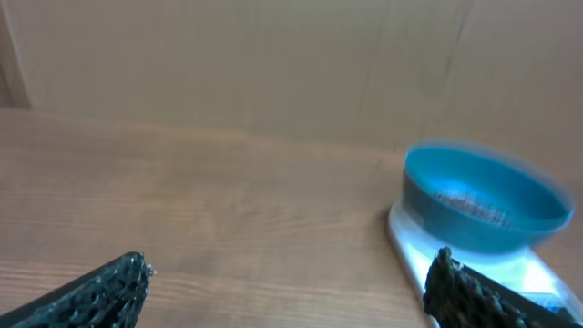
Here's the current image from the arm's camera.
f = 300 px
Operator: What's the left-right and up-down distance between where the gripper is pointing and the white scale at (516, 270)? (Unit: cm) Tell me briefly.
Robot: Roughly 24.6 cm right and 17.3 cm down.
Operator: How far left or right of the fingertips is the blue bowl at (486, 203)? (Unit: cm) Tell me briefly.
Robot: 25.8 cm right, approximately.
Operator: What's the approach-axis offset to the white scale from the fingertips? (Unit: cm) Tell me briefly.
Robot: 16.8 cm in the pointing direction.
